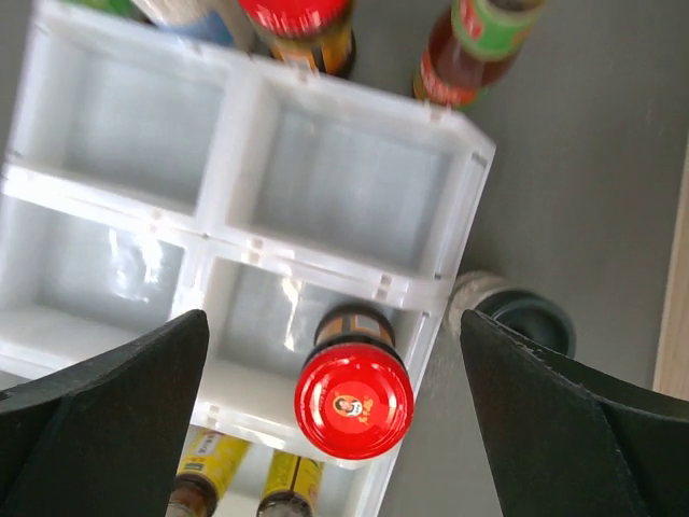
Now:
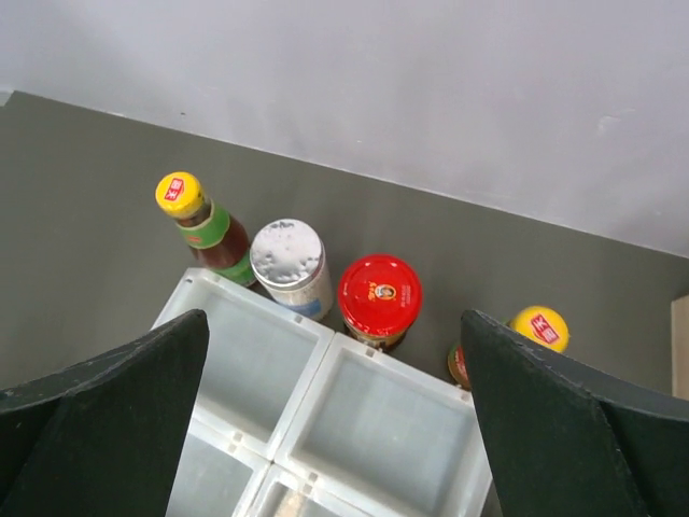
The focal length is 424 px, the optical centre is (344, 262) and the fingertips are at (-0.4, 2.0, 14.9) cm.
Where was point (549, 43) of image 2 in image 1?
out of view
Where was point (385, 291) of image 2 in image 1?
out of view
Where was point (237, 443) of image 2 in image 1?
[157, 222]
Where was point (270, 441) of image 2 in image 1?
[197, 213]
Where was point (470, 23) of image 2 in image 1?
out of view
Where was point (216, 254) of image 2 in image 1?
out of view
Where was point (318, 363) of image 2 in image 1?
[237, 107]
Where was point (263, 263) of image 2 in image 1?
out of view
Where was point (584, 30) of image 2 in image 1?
out of view
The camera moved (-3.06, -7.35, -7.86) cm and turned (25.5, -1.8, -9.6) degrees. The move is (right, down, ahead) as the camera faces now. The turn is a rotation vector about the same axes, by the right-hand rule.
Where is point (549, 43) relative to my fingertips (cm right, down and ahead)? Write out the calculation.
Match in image 1: out of view, so can't triangulate
Depth ≈ 29.2 cm
Right of the camera ≈ 14.4 cm
Down from the camera ≈ -15.3 cm
Offset = (right, down, depth) - fingertips = (14.4, -15.3, 29.2) - (-0.4, 2.0, 14.9) = (14.8, -17.3, 14.3) cm
Is that point where the fingertips would close? no
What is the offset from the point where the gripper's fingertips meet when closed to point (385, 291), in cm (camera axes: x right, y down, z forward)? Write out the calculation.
Match in image 1: out of view, so can't triangulate
Depth ≈ 33.1 cm
Right of the camera = (x - centre x) × depth / focal length = (385 - 344) × 33.1 / 424 = 3.2 cm
Down from the camera = (y - centre y) × depth / focal length = (291 - 262) × 33.1 / 424 = 2.3 cm
Offset = (right, down, depth) - fingertips = (3.2, 2.3, 33.1) - (-0.4, 2.0, 14.9) = (3.6, 0.3, 18.2) cm
Is that point where the fingertips would close? no
